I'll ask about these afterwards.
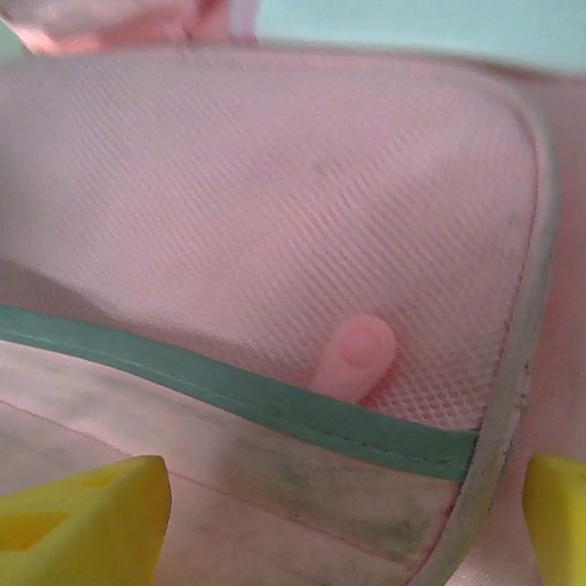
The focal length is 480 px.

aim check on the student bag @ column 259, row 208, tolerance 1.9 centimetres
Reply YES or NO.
NO

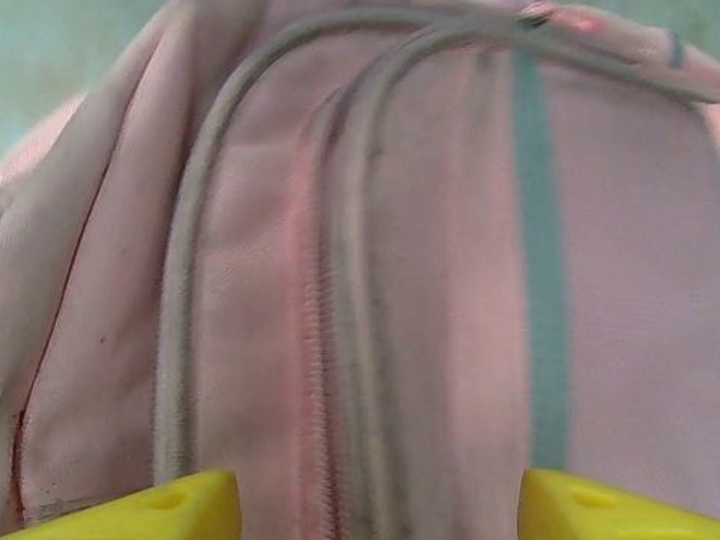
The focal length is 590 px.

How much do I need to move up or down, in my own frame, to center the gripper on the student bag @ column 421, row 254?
1.3 centimetres up

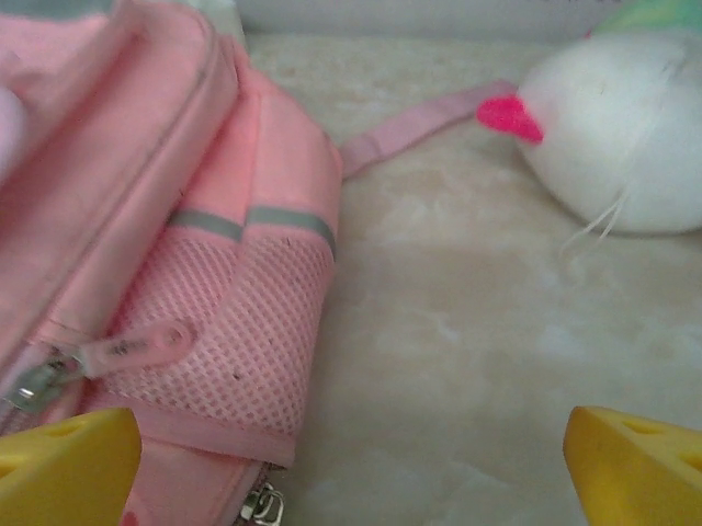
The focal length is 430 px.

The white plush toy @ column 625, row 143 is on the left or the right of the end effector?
Right

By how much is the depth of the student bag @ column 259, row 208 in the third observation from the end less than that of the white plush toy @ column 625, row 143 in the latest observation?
5.6 centimetres

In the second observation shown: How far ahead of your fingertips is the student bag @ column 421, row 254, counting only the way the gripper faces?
6.6 centimetres

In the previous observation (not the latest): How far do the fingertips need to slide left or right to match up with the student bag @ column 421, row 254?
1.1 centimetres to the right

